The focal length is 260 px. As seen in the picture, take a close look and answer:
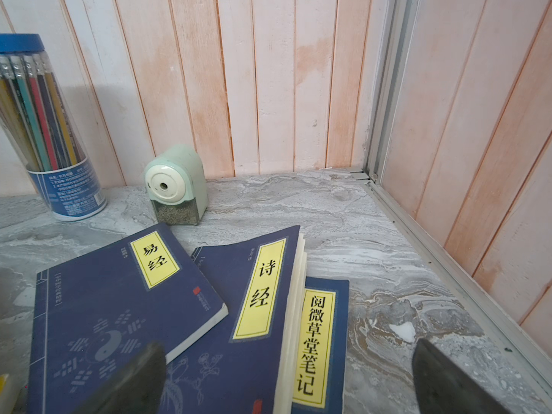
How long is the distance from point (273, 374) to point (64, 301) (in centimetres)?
22.2

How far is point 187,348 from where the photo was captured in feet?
0.619

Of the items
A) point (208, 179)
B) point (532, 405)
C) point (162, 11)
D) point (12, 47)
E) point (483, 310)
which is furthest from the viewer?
point (208, 179)

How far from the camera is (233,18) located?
393mm

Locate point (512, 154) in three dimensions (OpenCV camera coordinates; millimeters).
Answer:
(250, -52, 255)

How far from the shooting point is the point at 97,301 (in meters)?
0.247

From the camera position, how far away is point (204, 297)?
21.9 cm

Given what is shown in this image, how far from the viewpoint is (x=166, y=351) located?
0.611ft

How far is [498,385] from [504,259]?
0.143 m

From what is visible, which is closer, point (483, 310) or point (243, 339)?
point (243, 339)

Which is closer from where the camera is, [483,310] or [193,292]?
[193,292]

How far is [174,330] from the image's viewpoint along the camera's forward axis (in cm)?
19.9

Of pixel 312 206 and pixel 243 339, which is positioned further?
pixel 312 206

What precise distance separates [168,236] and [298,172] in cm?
27.4

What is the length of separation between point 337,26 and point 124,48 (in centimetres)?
33.0

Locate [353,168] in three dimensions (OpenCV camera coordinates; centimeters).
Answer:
(15.6, -7.2, 50.7)

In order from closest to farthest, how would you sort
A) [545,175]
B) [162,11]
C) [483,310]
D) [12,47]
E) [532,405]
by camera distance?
[532,405] < [545,175] < [483,310] < [12,47] < [162,11]

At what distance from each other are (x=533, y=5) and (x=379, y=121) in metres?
0.237

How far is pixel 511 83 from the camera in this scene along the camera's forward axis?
0.826 feet

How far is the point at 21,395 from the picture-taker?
0.647ft

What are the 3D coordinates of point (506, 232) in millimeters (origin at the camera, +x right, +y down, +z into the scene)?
(253, 26, 264)

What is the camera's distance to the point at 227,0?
383 mm

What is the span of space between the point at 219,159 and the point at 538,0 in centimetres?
44.7
